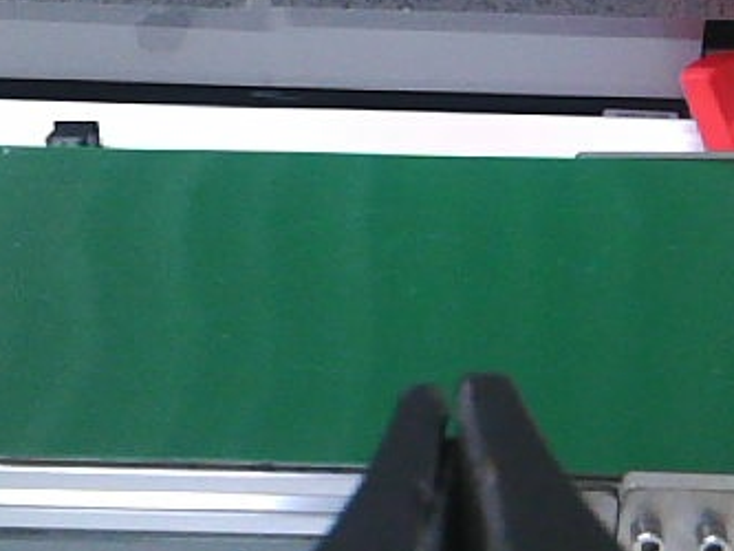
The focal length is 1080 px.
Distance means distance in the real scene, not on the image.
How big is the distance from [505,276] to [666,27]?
0.844 ft

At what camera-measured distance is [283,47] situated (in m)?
0.55

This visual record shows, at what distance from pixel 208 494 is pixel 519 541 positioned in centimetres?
19.1

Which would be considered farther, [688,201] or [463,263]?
[688,201]

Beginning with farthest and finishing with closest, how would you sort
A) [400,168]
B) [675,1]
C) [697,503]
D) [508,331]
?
1. [675,1]
2. [400,168]
3. [508,331]
4. [697,503]

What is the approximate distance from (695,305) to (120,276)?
0.544ft

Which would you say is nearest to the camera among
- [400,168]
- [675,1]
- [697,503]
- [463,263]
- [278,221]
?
[697,503]

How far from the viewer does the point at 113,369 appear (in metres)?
0.29

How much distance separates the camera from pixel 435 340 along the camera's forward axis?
0.29 meters

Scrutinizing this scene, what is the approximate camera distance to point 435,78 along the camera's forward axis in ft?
1.83

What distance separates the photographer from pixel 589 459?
25.6cm

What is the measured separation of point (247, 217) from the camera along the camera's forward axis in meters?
0.35

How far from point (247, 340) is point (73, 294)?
5.7 cm

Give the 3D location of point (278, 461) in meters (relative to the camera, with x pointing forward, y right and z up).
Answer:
(0.261, -0.020, -0.043)

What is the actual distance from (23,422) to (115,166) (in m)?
0.12

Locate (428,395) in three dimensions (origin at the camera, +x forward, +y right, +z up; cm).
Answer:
(11.0, 0.6, -1.2)

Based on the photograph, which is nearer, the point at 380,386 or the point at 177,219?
the point at 380,386

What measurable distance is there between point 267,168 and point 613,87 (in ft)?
0.80

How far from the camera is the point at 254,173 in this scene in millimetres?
371

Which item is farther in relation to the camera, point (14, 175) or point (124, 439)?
point (14, 175)

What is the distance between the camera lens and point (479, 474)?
9.3cm

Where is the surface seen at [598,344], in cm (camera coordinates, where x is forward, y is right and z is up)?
(29.0, 6.2, -1.9)

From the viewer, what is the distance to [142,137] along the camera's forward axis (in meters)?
0.55
